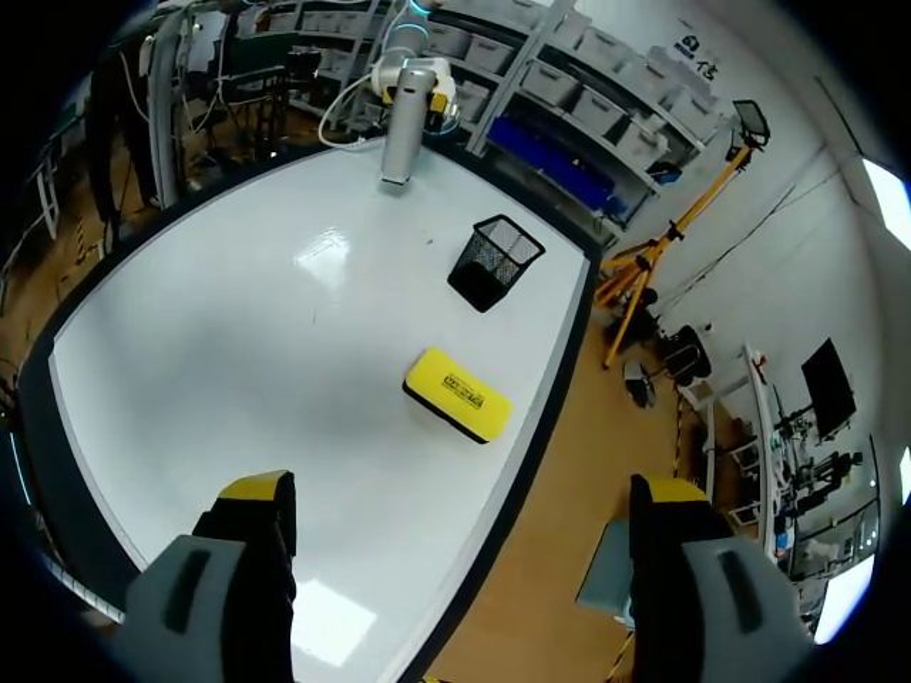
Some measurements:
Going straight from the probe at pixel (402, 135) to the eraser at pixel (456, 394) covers 35.4 cm.
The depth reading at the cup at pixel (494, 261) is 34.4 cm.
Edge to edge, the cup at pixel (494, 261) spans 7.7 cm.
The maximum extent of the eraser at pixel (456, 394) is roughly 11.2 cm.
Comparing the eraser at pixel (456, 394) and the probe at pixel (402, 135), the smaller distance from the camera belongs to the eraser.
